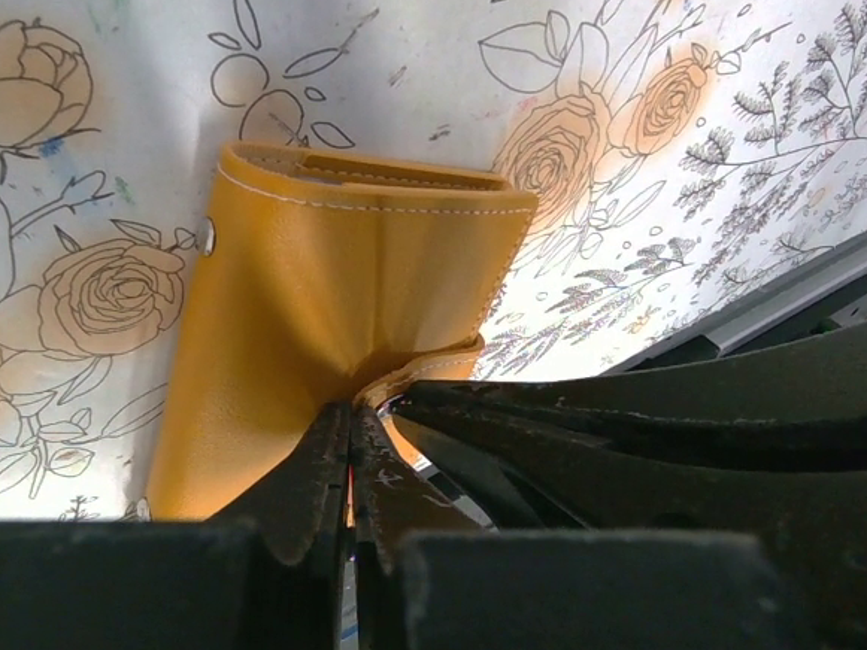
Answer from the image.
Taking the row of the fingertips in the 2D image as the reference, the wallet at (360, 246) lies above it.
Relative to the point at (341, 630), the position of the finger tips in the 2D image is higher.
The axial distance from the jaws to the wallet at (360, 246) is 0.007m.
